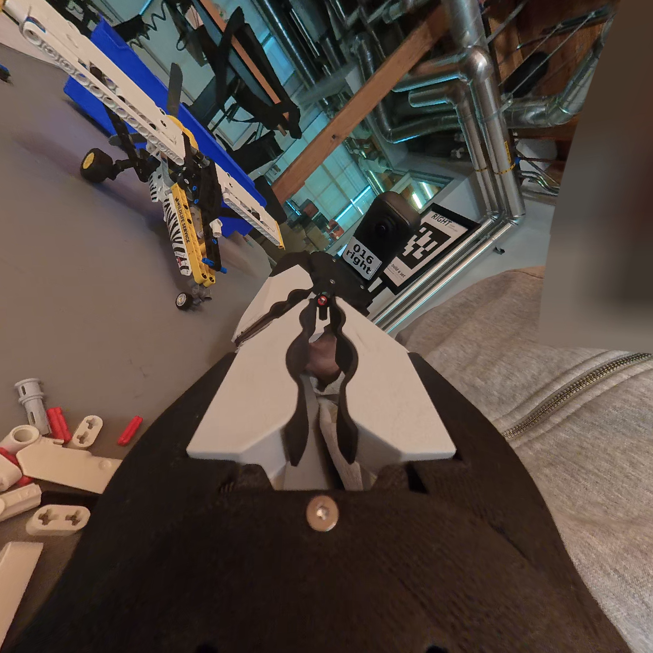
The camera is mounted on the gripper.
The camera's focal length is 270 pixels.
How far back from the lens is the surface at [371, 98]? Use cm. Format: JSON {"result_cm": 252.0}
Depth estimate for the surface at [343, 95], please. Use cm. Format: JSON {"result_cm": 458.6}
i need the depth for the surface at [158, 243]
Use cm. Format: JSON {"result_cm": 29.2}
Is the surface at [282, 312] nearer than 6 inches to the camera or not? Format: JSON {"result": false}
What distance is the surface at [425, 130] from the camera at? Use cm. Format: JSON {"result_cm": 321.4}
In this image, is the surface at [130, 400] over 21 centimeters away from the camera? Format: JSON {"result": false}
